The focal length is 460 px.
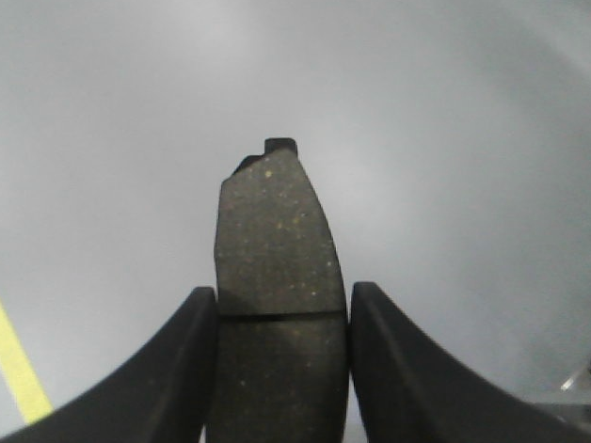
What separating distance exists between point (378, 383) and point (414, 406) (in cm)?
2.2

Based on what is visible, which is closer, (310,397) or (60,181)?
(310,397)

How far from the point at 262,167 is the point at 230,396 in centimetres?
5.9

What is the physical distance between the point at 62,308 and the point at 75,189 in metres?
0.298

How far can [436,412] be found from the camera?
0.225 feet

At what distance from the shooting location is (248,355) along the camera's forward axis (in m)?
0.114

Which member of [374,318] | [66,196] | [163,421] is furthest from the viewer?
[66,196]

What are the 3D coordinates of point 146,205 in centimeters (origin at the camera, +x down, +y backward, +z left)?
(-4.0, -116.7, 37.6)

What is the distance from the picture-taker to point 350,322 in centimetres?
12.0

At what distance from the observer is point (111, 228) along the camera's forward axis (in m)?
1.163

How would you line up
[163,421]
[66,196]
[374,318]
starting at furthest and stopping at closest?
1. [66,196]
2. [374,318]
3. [163,421]

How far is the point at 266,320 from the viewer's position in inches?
4.59

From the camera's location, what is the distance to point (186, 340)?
89mm

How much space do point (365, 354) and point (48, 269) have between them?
1.219 m

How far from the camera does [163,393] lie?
7.2cm

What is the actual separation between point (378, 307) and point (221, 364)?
4.1 centimetres

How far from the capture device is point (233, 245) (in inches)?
4.80

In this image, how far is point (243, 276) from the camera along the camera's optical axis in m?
0.119

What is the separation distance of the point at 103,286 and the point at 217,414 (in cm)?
112.2

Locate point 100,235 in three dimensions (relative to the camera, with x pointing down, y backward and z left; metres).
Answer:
(0.035, -1.161, 0.488)

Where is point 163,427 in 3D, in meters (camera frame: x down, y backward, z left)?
(0.028, -0.065, 0.018)

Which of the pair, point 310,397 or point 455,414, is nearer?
point 455,414
